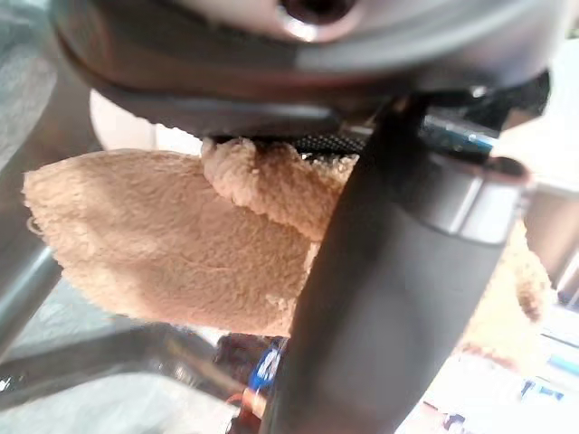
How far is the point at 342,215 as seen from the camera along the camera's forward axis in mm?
65

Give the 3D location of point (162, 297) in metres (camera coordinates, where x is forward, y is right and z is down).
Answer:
(0.103, -0.052, 0.027)

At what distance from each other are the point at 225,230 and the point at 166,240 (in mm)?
24

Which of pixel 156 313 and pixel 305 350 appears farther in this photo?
pixel 156 313

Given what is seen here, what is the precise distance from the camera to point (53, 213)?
101 millimetres

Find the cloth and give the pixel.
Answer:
(173,245)

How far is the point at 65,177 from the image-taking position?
0.099 metres

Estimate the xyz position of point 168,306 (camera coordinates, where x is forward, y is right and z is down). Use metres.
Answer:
(0.103, -0.050, 0.030)

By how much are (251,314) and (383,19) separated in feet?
0.292

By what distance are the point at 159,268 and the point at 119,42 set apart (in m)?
0.077

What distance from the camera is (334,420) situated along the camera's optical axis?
0.071 meters

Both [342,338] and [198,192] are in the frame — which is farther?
[198,192]

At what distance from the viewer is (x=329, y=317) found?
0.066 m

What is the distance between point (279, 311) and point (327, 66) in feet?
0.246

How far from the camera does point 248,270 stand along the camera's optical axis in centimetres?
9.3

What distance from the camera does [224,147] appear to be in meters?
0.074

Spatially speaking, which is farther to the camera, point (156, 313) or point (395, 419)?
point (156, 313)

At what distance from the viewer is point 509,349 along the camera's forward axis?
86 mm
